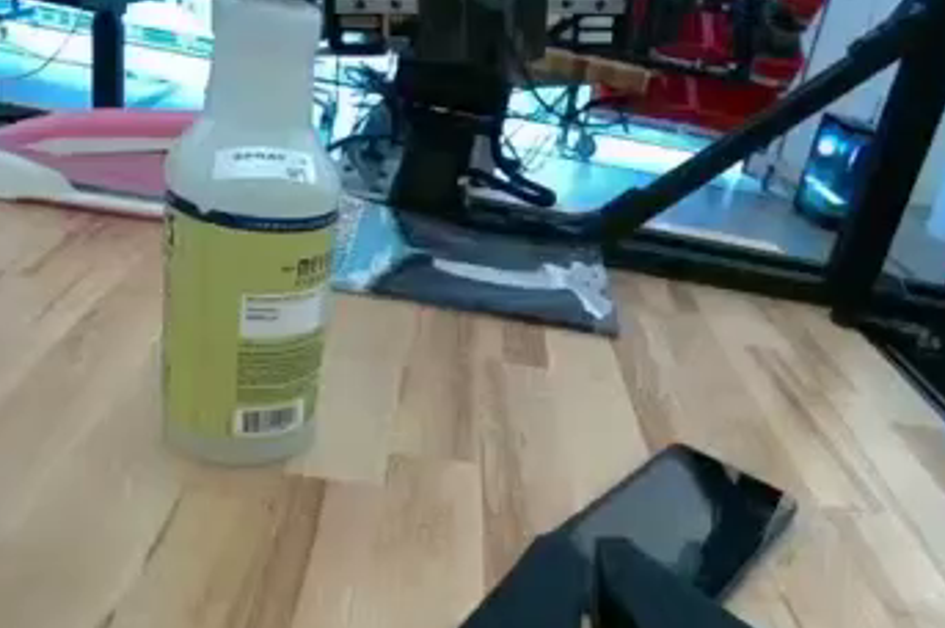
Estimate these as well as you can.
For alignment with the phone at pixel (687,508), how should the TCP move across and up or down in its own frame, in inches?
2.9 inches right, 5.0 inches down
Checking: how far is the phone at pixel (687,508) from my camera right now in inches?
approx. 16.9 inches
